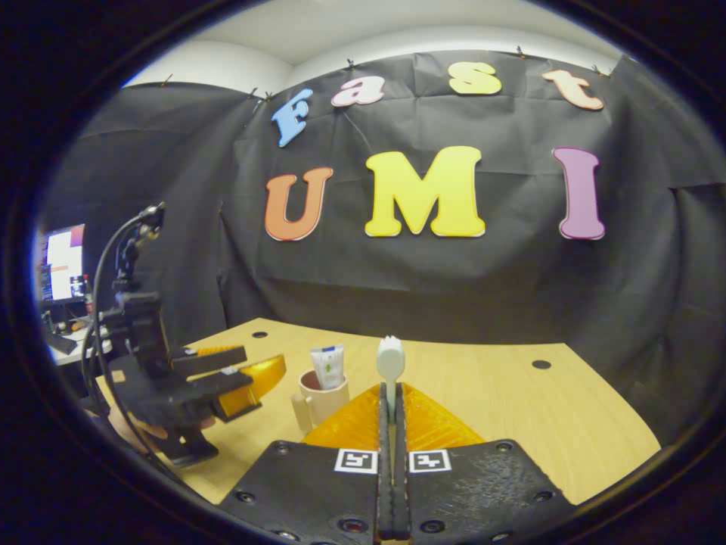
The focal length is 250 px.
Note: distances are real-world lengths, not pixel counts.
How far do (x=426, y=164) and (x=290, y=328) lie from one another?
0.771 metres

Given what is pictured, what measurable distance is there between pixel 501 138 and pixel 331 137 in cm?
63.7

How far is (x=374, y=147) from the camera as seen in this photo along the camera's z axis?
0.751m

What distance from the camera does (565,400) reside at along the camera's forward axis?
0.285 metres

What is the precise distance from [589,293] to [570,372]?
278mm

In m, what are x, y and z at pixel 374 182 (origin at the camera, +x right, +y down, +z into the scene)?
(0.031, -0.332, 0.745)

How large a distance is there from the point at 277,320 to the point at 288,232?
1.267 feet

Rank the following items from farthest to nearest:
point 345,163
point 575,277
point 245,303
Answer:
point 245,303 > point 345,163 > point 575,277

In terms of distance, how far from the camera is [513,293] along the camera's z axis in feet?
1.894

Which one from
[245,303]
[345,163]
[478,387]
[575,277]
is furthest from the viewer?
[245,303]

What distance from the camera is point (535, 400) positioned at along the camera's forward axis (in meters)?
0.320

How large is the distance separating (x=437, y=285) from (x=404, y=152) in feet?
1.647

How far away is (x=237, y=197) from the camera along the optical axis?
3.112ft

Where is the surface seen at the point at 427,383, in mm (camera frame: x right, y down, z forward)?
(132, 271, 458)

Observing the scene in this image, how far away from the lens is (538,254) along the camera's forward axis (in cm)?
52.7

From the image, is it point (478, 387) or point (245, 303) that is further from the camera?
point (245, 303)

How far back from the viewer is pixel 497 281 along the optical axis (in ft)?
1.939

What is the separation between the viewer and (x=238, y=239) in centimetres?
93.2

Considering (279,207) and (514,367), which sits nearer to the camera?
(514,367)

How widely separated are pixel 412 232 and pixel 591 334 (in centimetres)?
68.2

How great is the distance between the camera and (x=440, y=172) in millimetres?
652

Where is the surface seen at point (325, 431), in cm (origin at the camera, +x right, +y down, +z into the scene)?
(-2.0, 8.0, 8.6)

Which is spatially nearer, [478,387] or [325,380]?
[325,380]
